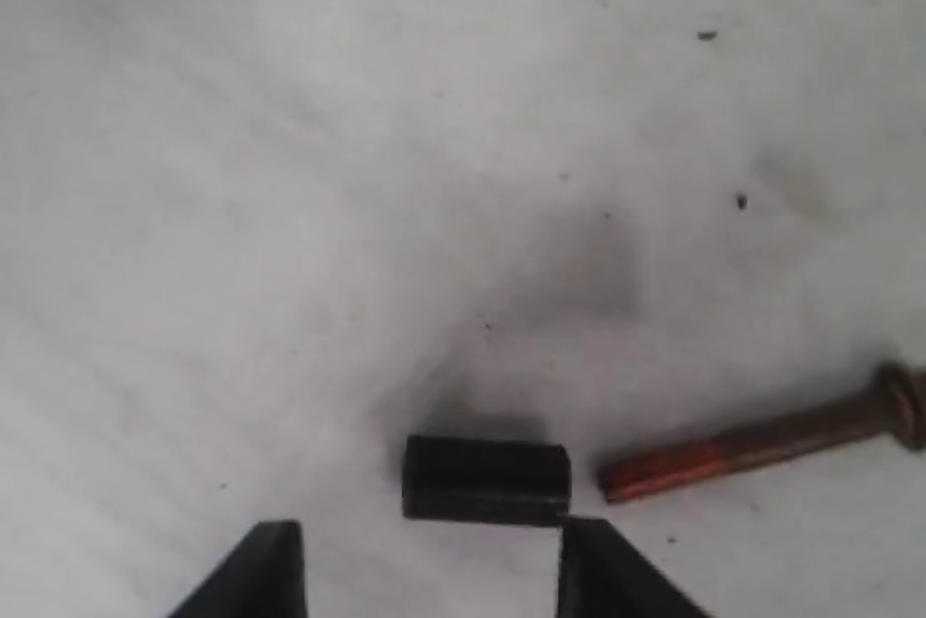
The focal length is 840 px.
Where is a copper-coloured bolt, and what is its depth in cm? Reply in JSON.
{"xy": [778, 433], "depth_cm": 18.6}
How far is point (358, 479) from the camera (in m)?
0.189
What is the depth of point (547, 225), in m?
0.187
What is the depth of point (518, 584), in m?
0.193
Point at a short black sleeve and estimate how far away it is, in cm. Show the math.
Location: (487, 480)
Edges: (401, 476), (571, 487)
Span in pixels = √((571 - 401)² + (487 - 476)²) = 170 px
True span ≈ 3.5 cm
Distance from the camera = focal length · true span / span in pixels = 840 · 3.5 / 170 = 17.3 cm
